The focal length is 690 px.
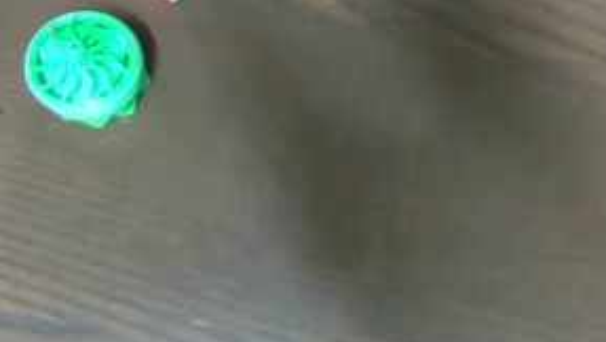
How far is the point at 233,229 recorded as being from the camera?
338 millimetres

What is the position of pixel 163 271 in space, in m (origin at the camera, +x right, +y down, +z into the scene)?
(-0.064, 0.047, 0.334)

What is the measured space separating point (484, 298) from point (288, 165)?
11.7 cm

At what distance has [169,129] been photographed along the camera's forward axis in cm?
35.2

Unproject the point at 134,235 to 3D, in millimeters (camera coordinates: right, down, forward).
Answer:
(-78, 30, 339)

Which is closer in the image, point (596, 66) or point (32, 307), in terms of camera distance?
point (32, 307)

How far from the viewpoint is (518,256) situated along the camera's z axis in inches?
12.99

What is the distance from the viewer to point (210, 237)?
33.8 centimetres

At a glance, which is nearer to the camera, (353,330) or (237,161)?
(353,330)

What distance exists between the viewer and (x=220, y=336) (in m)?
0.326

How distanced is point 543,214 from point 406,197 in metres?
0.071

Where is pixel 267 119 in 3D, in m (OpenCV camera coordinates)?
(-0.017, -0.026, 0.352)

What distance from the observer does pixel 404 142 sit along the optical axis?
347mm

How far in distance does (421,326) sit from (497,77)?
13.6 cm

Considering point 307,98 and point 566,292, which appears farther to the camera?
point 307,98

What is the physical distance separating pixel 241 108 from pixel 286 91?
0.024 metres

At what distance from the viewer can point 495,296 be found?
1.069 ft

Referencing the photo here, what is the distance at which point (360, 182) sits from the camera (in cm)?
34.2

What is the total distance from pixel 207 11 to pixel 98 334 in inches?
6.61

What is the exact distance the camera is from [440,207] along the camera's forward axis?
33.8cm
